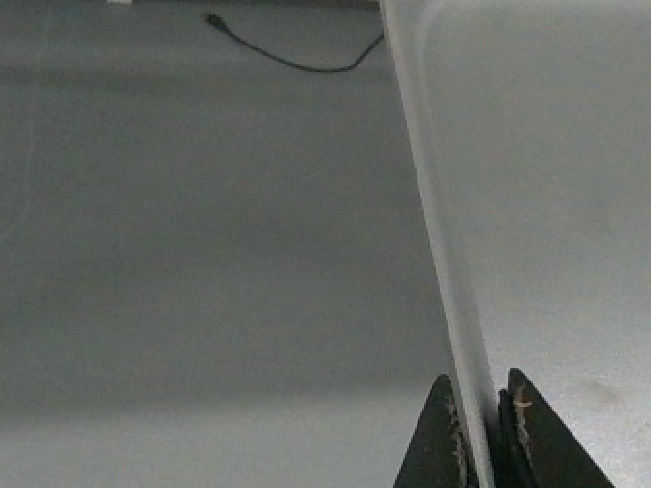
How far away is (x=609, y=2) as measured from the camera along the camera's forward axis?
14.7 centimetres

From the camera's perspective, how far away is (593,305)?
0.110 m

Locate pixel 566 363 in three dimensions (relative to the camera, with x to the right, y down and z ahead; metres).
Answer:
(0.032, 0.016, 0.103)

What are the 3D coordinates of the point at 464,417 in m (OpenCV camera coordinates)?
(0.015, 0.019, 0.086)

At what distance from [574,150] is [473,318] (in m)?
0.049

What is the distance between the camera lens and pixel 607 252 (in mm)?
117

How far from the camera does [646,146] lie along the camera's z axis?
5.12 inches

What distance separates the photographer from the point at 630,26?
14.5 cm

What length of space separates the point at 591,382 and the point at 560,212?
31mm

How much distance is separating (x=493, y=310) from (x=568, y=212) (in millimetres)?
23

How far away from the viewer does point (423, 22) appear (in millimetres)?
139

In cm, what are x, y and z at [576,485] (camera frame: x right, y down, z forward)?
(2.4, 2.3, 7.3)

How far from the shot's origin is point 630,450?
3.80 inches

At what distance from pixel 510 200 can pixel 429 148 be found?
0.018 meters

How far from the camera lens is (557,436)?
8.0 cm

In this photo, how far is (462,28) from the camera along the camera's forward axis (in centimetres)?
14.1
